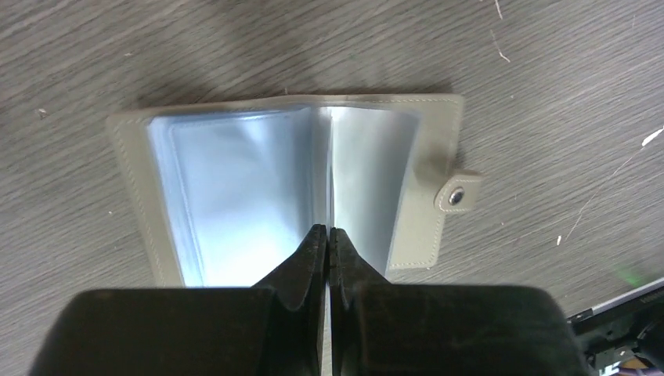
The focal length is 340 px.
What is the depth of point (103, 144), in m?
0.152
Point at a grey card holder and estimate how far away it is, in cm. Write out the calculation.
Pixel: (247, 170)
Edge pixels: (133, 202), (475, 172)
Size in the image = √((475 − 133)² + (202 − 172)²) = 343 px
Real size ≈ 17.8 cm
Depth = focal length × real size / size in the image = 340 × 17.8 / 343 = 17.6 cm
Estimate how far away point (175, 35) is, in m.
0.137
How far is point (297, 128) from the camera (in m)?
0.162
